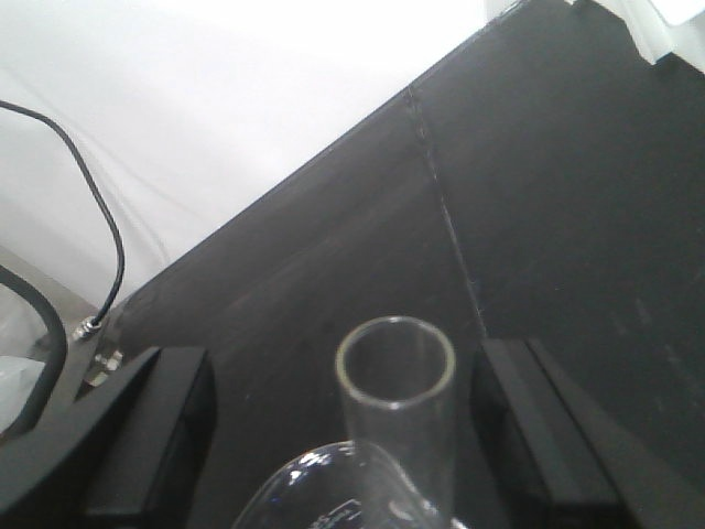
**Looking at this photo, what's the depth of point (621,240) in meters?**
roughly 0.275 metres

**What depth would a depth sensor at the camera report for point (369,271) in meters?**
roughly 0.416 metres

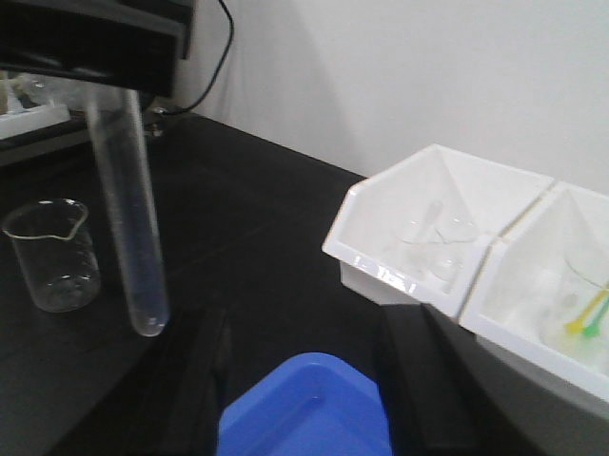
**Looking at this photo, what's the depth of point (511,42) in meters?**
roughly 0.582 metres

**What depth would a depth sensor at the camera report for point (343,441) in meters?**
roughly 0.386 metres

